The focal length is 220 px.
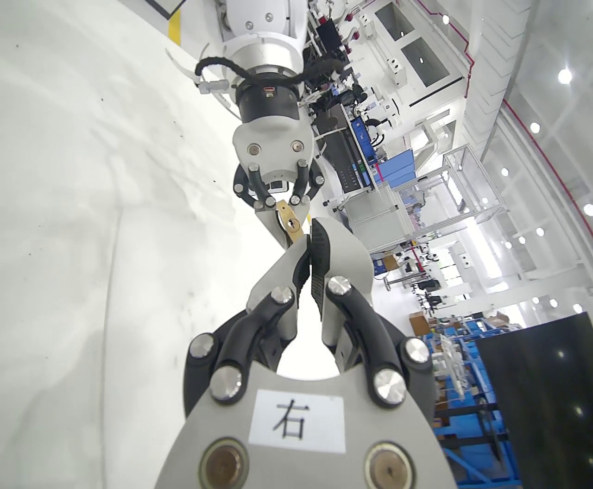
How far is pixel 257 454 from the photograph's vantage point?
5.0 cm

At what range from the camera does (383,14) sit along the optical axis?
17.007ft

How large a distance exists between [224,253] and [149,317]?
123 millimetres

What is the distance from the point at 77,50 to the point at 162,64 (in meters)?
0.133

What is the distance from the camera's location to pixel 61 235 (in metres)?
0.168

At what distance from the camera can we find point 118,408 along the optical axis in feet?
0.511

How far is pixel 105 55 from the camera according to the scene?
25.6 centimetres

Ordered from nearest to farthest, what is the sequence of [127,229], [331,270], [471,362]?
[331,270], [127,229], [471,362]

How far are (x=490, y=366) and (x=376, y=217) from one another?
212.8cm

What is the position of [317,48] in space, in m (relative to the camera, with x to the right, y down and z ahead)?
(0.330, -3.003, 3.414)

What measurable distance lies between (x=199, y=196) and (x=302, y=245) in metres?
0.240

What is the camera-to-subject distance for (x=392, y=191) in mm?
3239

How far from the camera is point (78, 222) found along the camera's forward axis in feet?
0.594

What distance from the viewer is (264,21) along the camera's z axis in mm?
177

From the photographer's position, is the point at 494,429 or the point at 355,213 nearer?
the point at 494,429

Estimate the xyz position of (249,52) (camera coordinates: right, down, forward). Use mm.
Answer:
(-41, -158, 182)
